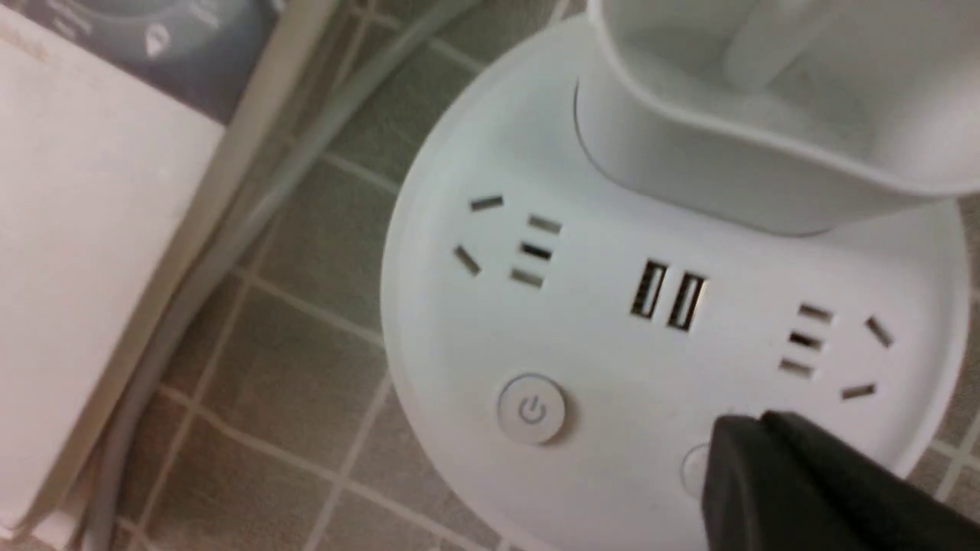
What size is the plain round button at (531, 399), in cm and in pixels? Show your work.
Real size ≈ 1.6 cm
Opposite edges: (531, 374), (531, 444)
Size in the image = 444 − 374 = 70 px
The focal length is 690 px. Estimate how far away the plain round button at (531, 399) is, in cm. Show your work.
Depth = focal length × real size / size in the image = 690 × 1.6 / 70 = 15.8 cm
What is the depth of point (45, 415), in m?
0.157
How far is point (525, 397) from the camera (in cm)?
15.7
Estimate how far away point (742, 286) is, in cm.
15.5
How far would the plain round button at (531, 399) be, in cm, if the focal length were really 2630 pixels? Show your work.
Depth = focal length × real size / size in the image = 2630 × 1.6 / 70 = 60.1 cm
